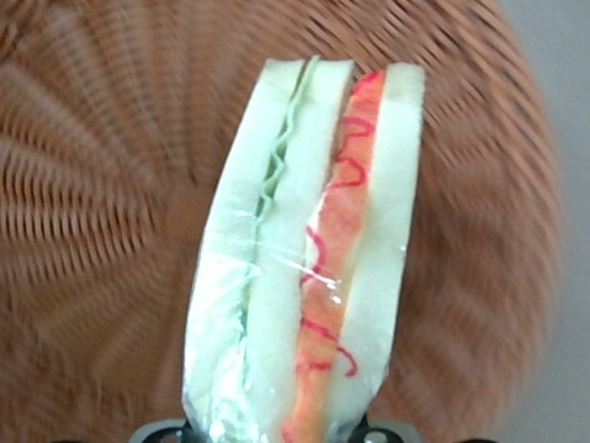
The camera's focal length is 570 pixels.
What's the distance to the spot at (x=340, y=241) from the camera position?
13 cm
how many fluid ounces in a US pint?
16 fluid ounces
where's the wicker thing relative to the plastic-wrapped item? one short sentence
The wicker thing is behind the plastic-wrapped item.
Not the pixel distance, the real one: how far is the sandwich at (x=311, y=295) from the spot at (x=388, y=219)?
3 cm
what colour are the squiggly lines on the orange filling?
pinkish red
Please report the distance between the lens and the round reddish-brown wicker basket at (x=35, y=178).
27 cm
What's the range from the camera to the sandwich at (x=311, y=295)?
13 cm
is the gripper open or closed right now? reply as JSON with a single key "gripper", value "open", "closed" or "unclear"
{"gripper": "unclear"}
